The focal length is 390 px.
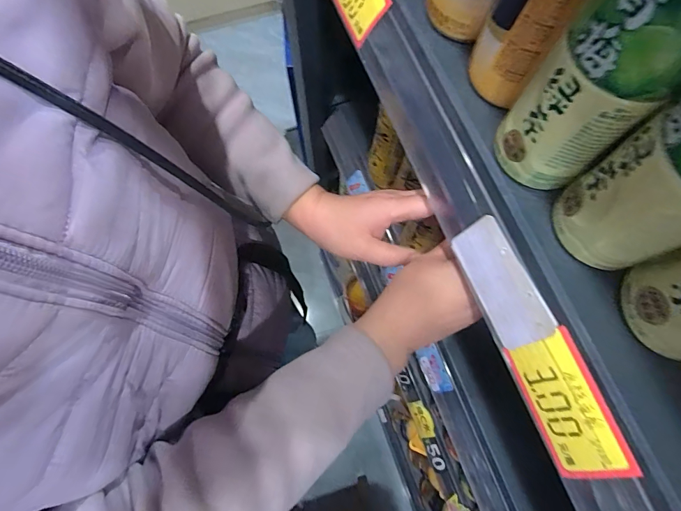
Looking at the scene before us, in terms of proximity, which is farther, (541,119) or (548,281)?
(548,281)

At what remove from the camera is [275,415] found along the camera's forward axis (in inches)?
10.35

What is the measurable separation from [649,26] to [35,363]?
263 mm

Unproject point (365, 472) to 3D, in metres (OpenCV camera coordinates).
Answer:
(0.075, 0.654, 1.175)

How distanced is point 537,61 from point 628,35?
3.28 inches

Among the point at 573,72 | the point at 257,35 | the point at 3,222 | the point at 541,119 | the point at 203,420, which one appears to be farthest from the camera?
the point at 257,35

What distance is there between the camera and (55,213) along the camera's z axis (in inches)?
5.40

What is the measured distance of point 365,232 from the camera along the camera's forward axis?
33.7 centimetres

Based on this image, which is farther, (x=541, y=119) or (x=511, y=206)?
(x=511, y=206)

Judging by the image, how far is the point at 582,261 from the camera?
0.246 m

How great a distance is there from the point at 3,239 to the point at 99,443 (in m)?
0.130

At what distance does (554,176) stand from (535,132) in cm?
3.5

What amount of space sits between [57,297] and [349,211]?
23.7cm

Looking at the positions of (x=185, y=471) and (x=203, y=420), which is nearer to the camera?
(x=185, y=471)

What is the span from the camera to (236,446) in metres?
0.248

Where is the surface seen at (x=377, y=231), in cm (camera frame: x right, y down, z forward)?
(3.2, -2.1, 34.0)

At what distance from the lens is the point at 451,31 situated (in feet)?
0.959

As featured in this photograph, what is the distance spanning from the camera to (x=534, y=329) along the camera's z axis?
246 mm

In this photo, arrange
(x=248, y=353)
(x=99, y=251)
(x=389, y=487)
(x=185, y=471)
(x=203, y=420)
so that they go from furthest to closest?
(x=389, y=487)
(x=248, y=353)
(x=203, y=420)
(x=185, y=471)
(x=99, y=251)

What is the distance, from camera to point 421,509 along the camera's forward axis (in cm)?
101.5

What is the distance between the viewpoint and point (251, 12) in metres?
1.597

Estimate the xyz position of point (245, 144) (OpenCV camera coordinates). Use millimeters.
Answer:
(-86, -101, 355)

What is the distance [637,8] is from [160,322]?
280mm
